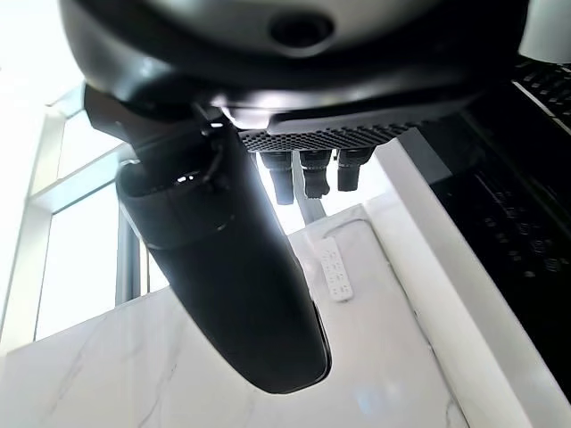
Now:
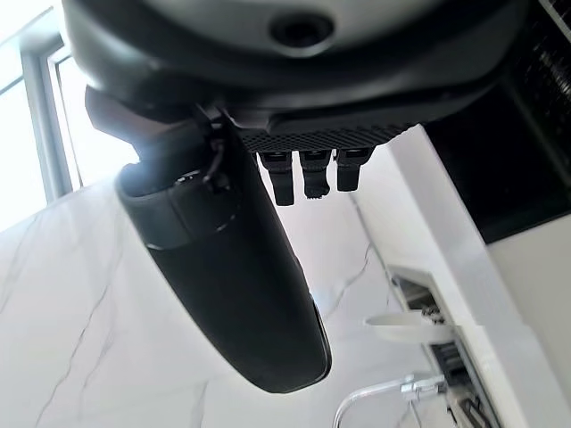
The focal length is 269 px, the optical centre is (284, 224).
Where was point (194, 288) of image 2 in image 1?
on the gripper
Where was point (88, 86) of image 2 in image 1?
on the gripper
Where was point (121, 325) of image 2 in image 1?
out of view
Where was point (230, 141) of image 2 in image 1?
on the gripper
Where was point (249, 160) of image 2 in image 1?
on the gripper
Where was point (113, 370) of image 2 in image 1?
out of view
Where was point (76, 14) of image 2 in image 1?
on the gripper
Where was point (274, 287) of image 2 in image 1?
on the gripper
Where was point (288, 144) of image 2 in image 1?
on the gripper
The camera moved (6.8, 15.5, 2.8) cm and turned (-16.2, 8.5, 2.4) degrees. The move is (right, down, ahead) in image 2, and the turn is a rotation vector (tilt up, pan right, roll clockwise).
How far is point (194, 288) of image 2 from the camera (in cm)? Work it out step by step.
In image 1: it moves with the camera, so can't triangulate
Estimated depth ≈ 6.9 cm
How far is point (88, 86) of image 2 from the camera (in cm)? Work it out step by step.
In image 1: it moves with the camera, so can't triangulate
Estimated depth ≈ 5.2 cm
